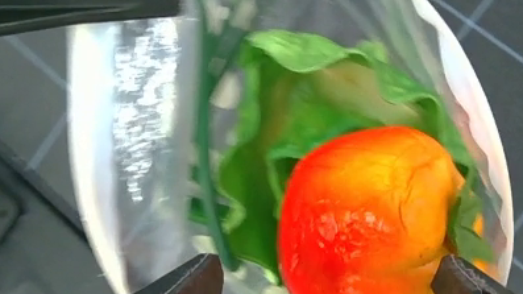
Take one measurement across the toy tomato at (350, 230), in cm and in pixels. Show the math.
Physical size ≈ 5.2 cm
Endpoints: (279, 219), (448, 246)
Size in the image = √((448 − 279)² + (246 − 219)²) = 171 px
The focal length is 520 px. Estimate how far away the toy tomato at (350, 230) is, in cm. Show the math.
Distance = focal length × physical size / size in the image = 520 × 5.2 / 171 = 15.8 cm
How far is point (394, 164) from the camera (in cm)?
14.8
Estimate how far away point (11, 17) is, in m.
0.125
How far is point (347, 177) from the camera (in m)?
0.150
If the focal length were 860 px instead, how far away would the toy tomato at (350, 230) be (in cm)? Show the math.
Distance = focal length × physical size / size in the image = 860 × 5.2 / 171 = 26.2 cm
